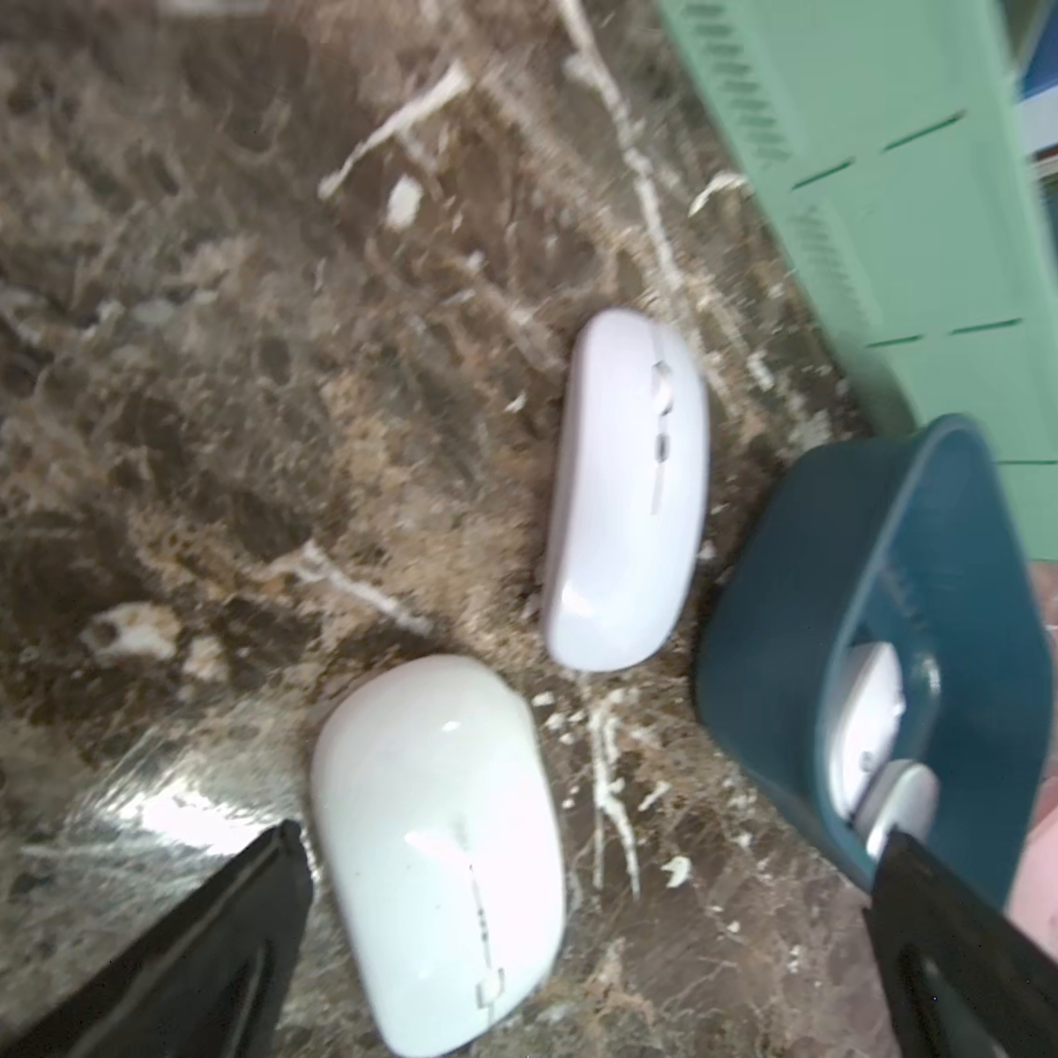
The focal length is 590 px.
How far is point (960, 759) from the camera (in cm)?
34.4
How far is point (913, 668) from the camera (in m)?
0.36
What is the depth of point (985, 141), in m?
0.19
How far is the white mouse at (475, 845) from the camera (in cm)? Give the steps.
True span ≈ 5.9 cm
Edges: (330, 880), (556, 827)
Apparent span = √((556 - 330)² + (880 - 827)²) = 232 px
Distance from the camera = focal length × true span / apparent span = 590 × 5.9 / 232 = 15.0 cm
